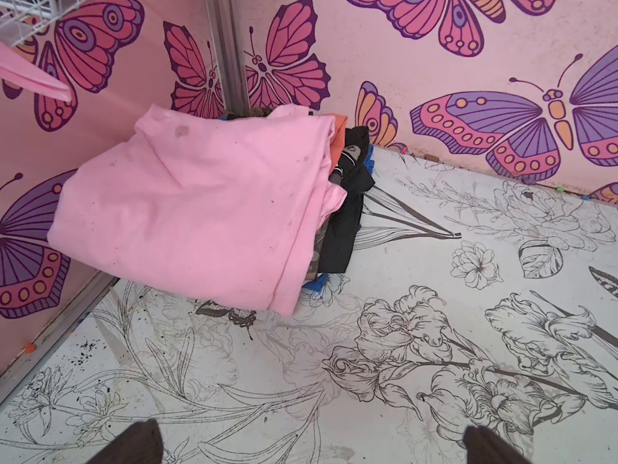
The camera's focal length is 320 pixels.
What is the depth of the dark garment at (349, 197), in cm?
38.1
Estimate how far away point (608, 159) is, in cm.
41.2
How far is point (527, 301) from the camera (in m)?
0.333
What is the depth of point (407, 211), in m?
0.412
